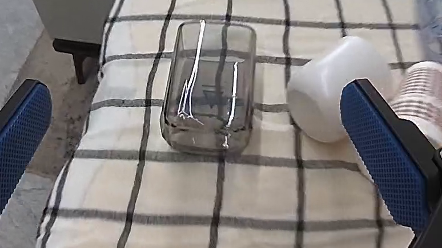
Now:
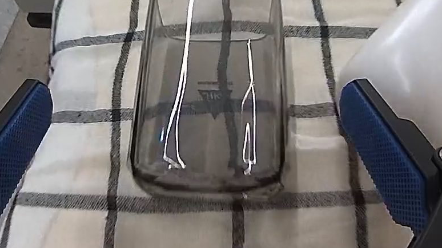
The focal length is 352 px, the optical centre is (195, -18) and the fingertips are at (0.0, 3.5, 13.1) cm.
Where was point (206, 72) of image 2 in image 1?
[208, 79]
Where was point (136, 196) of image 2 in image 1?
[159, 151]
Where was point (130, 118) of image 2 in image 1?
[159, 105]
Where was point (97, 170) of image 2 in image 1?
[134, 135]
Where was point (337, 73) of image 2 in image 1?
[293, 87]
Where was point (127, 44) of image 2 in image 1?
[157, 60]
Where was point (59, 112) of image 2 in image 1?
[107, 100]
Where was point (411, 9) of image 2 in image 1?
[336, 47]
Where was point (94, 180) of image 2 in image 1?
[131, 141]
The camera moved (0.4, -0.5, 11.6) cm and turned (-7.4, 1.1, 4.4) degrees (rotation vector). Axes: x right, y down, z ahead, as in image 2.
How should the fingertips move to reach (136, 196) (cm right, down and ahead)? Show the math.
Same point in image 1: (159, 151)
Lens distortion: too large to triangulate
Estimated depth ~ 14.7 cm
Right of the camera ~ -2.9 cm
Down from the camera ~ 10.4 cm
From the fingertips = (right, down, depth) - fingertips = (-2.9, 10.4, 14.7) - (0.0, 3.5, 13.1) = (-2.9, 6.9, 1.6) cm
Is that point where the fingertips would close? no
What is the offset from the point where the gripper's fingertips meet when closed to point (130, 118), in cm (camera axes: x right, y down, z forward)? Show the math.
Same point in image 1: (159, 105)
Lens distortion: large, but it has little effect on this depth
Corrected for the turn = (159, 105) rotated by (7.4, -1.1, -4.4) degrees = (161, 59)
Disparity in y = 59 - 118 = -59 px
Pixels from centre = 59 - (-18) = 77 px
Depth = (focal length * move down - pixels from centre * move ahead) / disparity = (352 * (-0.5) - 77 * 11.6) / (-59) = (-176 - 893.2) / (-59) = -1069.2 / (-59) = 18.1 cm
Right of the camera ~ -3.6 cm
Down from the camera ~ 7.5 cm
From the fingertips = (right, down, depth) - fingertips = (-3.6, 7.5, 18.1) - (0.0, 3.5, 13.1) = (-3.6, 4.0, 5.0) cm
Is that point where the fingertips would close? no
